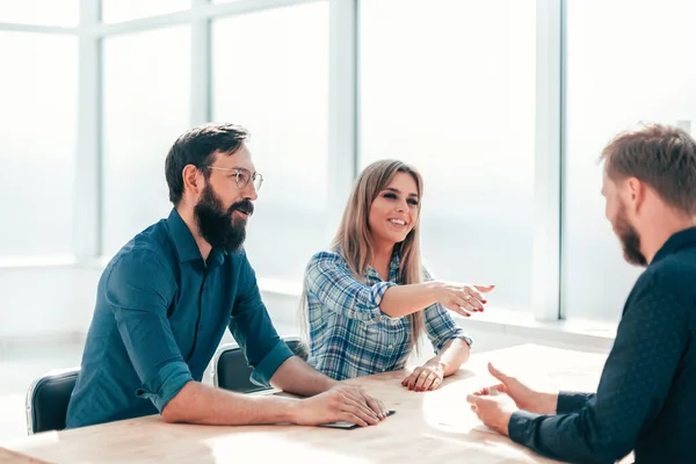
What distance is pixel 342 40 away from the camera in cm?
514

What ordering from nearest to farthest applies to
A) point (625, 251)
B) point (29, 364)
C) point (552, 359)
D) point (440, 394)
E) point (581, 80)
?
point (625, 251) → point (440, 394) → point (552, 359) → point (581, 80) → point (29, 364)

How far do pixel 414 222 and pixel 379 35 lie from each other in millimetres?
2146

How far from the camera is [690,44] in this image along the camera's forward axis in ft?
12.0

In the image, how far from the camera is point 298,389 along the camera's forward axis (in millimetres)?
2516

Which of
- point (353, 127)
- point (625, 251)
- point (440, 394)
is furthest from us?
point (353, 127)

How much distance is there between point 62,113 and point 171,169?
4.92 meters

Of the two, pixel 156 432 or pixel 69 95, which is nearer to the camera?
pixel 156 432

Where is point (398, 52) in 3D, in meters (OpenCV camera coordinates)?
(0.28, -0.99, 4.92)

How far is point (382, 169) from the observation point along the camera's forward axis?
126 inches

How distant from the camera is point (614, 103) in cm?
393

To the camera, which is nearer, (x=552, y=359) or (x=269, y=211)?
(x=552, y=359)

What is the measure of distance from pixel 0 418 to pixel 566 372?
3385 mm

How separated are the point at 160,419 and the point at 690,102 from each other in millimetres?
2593

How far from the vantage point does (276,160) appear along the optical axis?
18.8 feet

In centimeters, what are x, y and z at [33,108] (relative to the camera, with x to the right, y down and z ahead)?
(-244, -96, 693)

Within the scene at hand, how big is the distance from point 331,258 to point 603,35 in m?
1.80

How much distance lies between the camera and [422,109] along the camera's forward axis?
4.78 metres

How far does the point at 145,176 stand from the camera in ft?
22.1

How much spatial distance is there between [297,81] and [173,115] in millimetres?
1291

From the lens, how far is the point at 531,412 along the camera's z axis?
2023mm

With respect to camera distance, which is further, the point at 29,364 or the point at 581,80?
the point at 29,364

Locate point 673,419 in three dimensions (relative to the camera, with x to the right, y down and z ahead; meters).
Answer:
(0.58, 0.34, 1.60)
